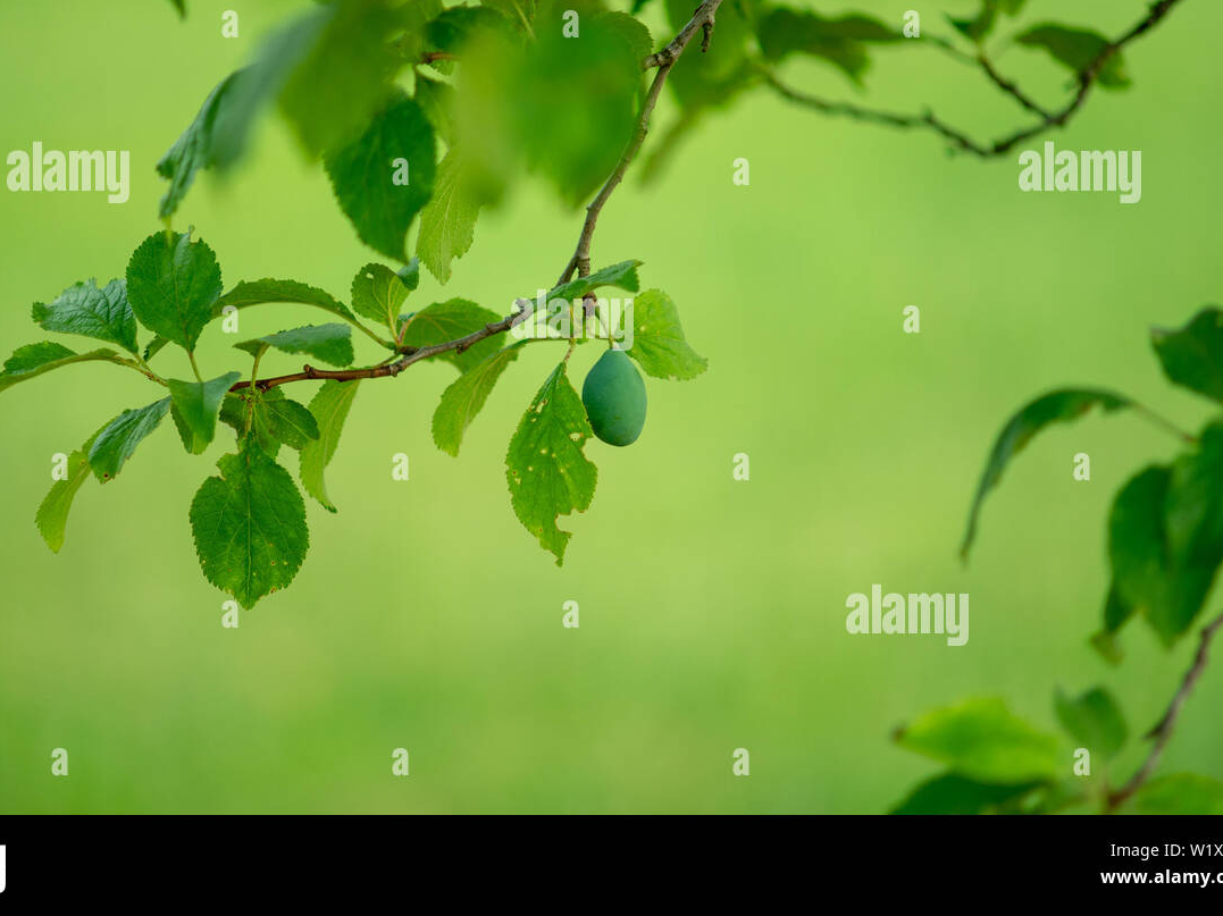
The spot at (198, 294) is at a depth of 515mm.
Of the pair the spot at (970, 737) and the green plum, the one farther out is the green plum.
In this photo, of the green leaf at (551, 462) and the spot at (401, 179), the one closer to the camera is the spot at (401, 179).
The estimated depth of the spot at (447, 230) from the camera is 499mm.
